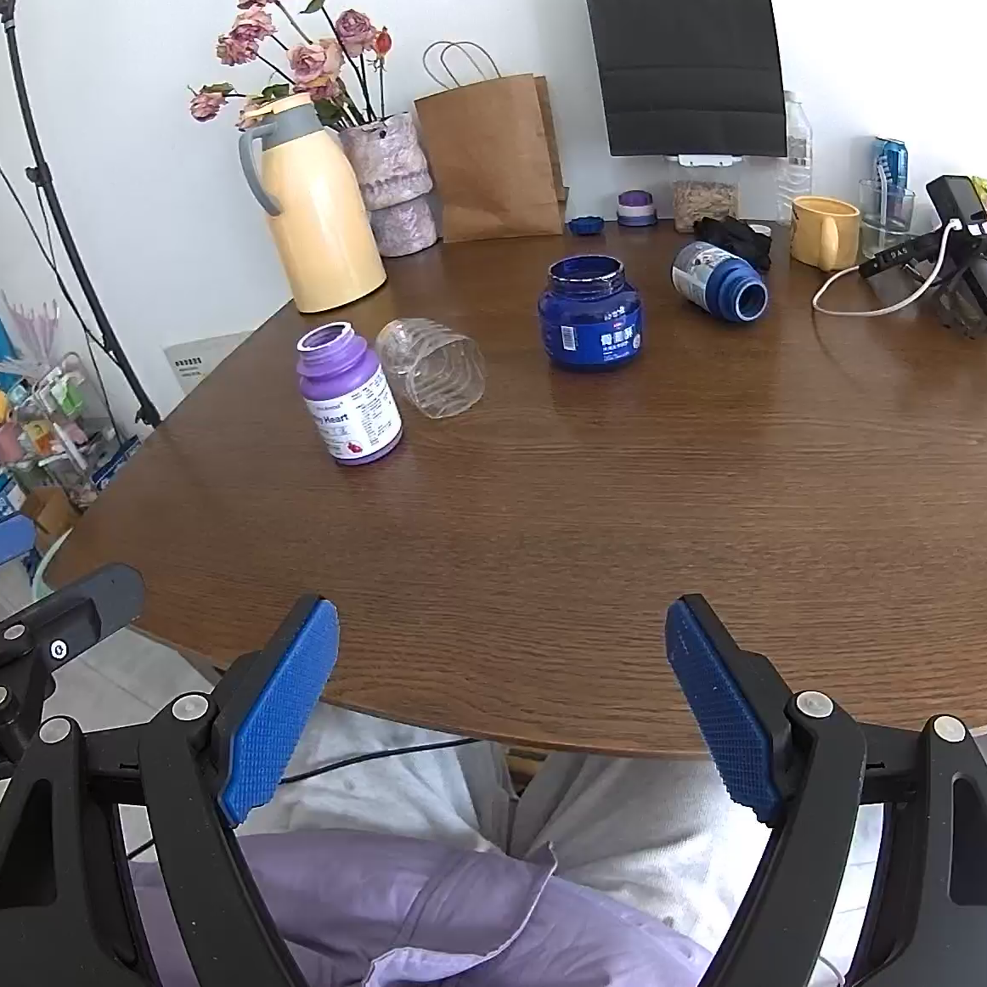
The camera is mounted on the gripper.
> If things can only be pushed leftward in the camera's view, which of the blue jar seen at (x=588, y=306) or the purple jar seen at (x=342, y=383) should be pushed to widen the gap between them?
the purple jar
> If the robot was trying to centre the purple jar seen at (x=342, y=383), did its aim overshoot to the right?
yes
